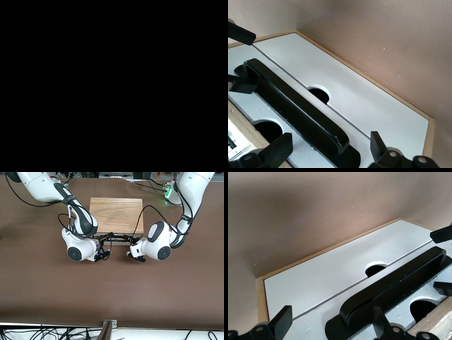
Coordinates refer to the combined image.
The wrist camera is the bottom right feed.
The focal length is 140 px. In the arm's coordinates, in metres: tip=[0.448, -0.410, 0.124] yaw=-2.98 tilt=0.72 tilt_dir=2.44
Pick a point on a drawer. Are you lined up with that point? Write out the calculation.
Drawer: at (333, 277)
Spot straight below the gripper: (332, 308)
Error right in the image ~ 0.030 m
Error up in the image ~ -0.009 m (measured in the arm's xy plane; from this camera angle, the point appears above the landing spot)
Image right, in the arm's axes = (cos(yaw), sin(yaw)) = (cos(-2.98), sin(-2.98)) = (-0.987, -0.161)
Image up, in the arm's axes = (-sin(yaw), cos(yaw)) = (0.161, -0.987)
Move = error right * image right + error up * image up = 0.030 * (-0.987, -0.161) + (-0.009) * (0.161, -0.987) = (-0.031, 0.004) m
New position = tip + move = (0.448, -0.410) + (-0.031, 0.004) = (0.417, -0.406) m
Length of the move = sqrt((-0.031)**2 + 0.004**2) = 0.031 m
Lined up (within 0.02 m)? 0.031 >= 0.02, so no
